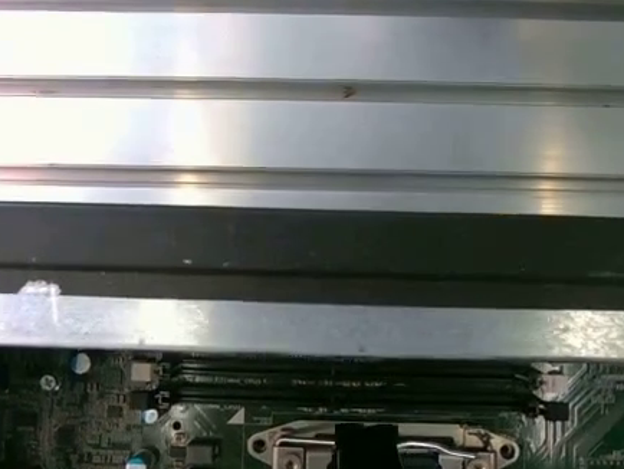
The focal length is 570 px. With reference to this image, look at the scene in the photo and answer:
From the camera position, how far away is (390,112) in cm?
25.4

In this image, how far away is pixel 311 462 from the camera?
210mm

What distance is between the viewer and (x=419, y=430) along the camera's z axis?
21.4cm

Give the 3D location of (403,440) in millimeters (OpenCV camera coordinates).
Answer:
(34, 77, 212)

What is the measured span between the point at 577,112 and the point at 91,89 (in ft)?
0.714

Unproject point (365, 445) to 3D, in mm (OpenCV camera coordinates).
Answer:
(12, 48, 129)

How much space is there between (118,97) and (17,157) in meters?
0.051

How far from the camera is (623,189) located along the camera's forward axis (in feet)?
0.808

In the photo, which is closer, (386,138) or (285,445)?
(285,445)

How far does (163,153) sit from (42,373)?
0.102 m

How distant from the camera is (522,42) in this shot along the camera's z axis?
0.251m

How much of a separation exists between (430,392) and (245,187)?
117 millimetres

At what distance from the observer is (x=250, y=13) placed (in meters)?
0.256

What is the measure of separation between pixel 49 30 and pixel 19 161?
6.1cm

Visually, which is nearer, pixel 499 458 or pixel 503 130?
pixel 499 458

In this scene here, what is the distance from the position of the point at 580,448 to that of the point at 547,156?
122 mm

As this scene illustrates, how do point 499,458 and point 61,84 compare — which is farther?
point 61,84

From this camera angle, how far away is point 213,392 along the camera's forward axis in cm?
21.9

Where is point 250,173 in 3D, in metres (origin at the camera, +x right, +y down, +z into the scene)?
(-0.027, -0.027, 0.256)

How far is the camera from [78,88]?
0.257 metres

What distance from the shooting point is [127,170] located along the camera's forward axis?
255 millimetres
